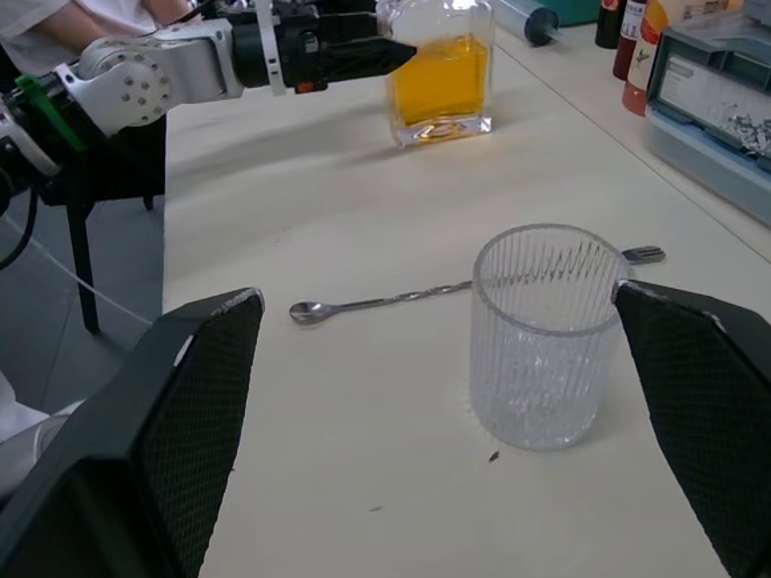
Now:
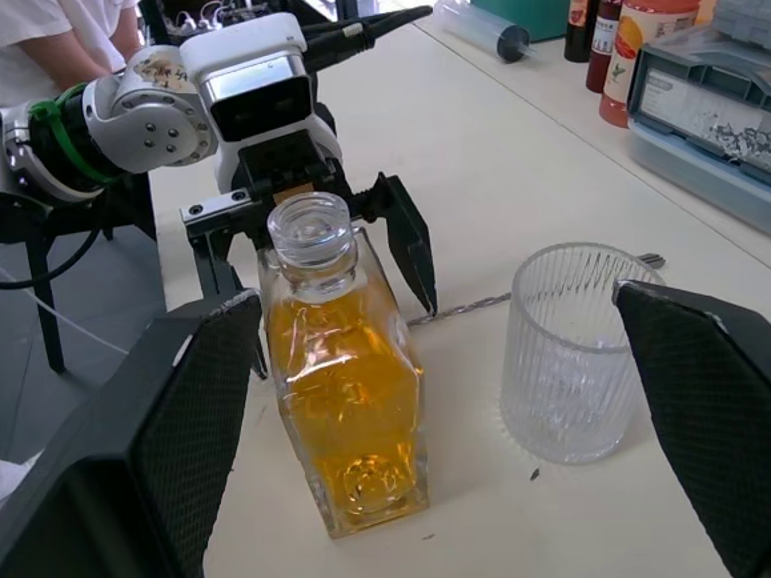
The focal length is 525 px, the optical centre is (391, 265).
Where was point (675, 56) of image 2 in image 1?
[697, 41]
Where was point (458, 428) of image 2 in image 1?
[423, 405]
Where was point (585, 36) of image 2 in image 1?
[616, 21]
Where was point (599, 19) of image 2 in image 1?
[629, 2]
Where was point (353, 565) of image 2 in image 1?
[299, 526]
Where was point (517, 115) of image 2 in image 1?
[535, 99]
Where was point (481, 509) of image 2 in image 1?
[432, 485]
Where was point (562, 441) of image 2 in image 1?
[520, 425]
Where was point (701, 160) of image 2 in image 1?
[716, 152]
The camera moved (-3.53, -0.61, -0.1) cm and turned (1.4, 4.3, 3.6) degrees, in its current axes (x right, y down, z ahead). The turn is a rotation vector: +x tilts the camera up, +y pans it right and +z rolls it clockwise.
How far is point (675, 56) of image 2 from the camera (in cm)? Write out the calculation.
In image 1: (697, 41)
Lens distortion: small
Corrected for the turn = (697, 41) rotated by (-1.4, -4.3, -3.6) degrees = (630, 48)
Parallax in x = 630 - 675 = -45 px
Pixels from centre = 630 - 391 = 239 px
Depth = (focal length * move right - pixels from centre * move ahead) / parallax = (525 * (-3.53) - 239 * (-0.1)) / (-45) = (-1853.25 - (-23.9)) / (-45) = -1829.35 / (-45) = 40.7 cm
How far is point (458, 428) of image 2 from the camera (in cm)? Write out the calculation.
In image 1: (423, 405)
Lens distortion: small
Corrected for the turn = (423, 405) rotated by (-1.4, -4.3, -3.6) degrees = (393, 417)
Parallax in x = 393 - 458 = -65 px
Pixels from centre = 393 - 391 = 2 px
Depth = (focal length * move right - pixels from centre * move ahead) / parallax = (525 * (-3.53) - 2 * (-0.1)) / (-65) = (-1853.25 - (-0.2)) / (-65) = -1853.05 / (-65) = 28.5 cm
